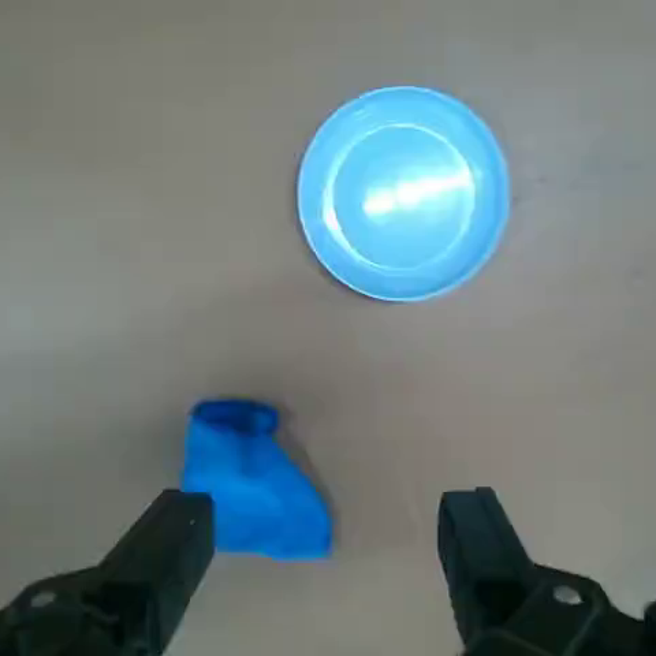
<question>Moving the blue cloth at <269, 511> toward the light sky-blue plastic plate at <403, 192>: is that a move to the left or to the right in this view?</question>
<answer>Right.</answer>
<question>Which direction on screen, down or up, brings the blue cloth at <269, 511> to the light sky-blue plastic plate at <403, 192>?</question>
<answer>Up.</answer>
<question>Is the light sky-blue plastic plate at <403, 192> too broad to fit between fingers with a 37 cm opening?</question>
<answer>No.</answer>
